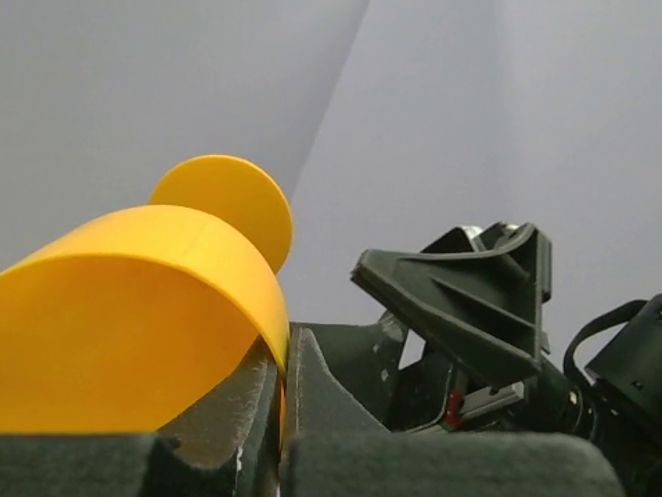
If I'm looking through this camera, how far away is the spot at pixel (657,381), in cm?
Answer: It's 27.7 centimeters away.
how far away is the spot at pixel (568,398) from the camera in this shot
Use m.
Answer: Maybe 0.273 meters.
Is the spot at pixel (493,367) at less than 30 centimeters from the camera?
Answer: Yes
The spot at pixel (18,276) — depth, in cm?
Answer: I'd say 13.1 centimeters.
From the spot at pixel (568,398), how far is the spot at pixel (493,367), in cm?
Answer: Best guess: 8.4 centimeters.
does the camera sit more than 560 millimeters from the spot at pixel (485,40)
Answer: Yes
